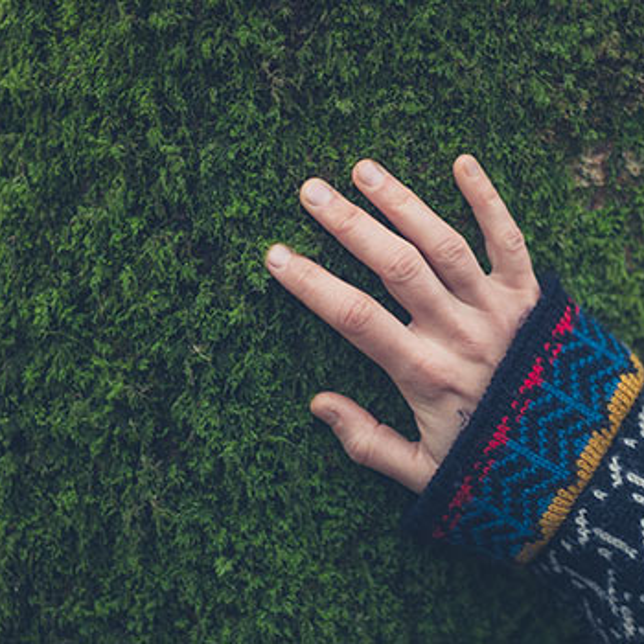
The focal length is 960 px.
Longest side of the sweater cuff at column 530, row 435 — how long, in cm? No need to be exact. ~11 centimeters
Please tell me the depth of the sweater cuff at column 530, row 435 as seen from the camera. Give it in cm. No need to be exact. ~41 centimeters
